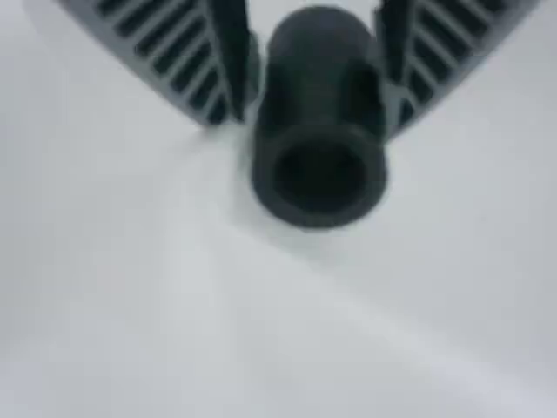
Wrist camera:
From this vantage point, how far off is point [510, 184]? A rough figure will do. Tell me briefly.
About 0.14 metres.

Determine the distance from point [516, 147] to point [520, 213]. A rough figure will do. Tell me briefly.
Looks like 0.03 metres.

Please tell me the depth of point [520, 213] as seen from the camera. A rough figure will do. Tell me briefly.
0.15 metres, roughly.

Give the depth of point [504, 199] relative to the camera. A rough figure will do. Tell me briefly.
Close to 0.15 metres.

